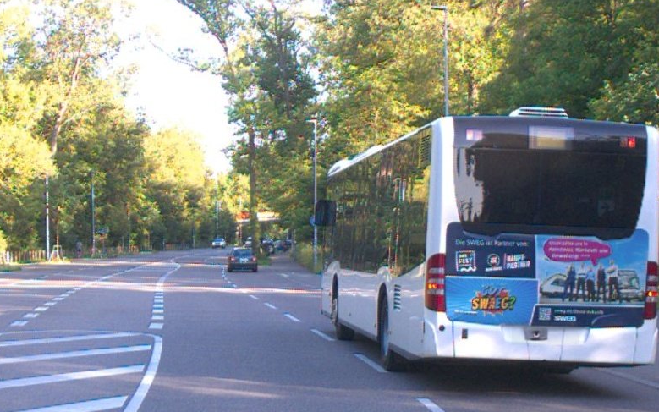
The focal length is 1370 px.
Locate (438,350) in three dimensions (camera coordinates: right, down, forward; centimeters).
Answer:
(111, 140, 1393)

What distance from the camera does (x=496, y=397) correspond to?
14.4m

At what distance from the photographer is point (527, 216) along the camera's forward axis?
1381 centimetres

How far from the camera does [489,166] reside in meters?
13.8

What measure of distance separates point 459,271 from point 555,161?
4.66 feet

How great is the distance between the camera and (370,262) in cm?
1957

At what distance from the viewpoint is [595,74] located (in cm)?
5520

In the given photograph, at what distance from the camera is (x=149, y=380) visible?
15.2m

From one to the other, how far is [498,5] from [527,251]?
61.7 metres

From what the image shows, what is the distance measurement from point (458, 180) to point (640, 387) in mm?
3684

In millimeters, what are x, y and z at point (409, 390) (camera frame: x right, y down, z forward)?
(861, 1904, 14814)

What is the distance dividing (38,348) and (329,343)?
4.69m

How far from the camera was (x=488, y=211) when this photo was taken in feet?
45.2

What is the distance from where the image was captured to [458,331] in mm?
13791

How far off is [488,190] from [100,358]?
21.7 ft

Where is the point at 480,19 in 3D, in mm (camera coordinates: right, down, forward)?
(8611, -10181, 79560)

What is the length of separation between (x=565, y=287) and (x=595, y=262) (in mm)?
382

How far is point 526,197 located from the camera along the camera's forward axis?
13897 mm
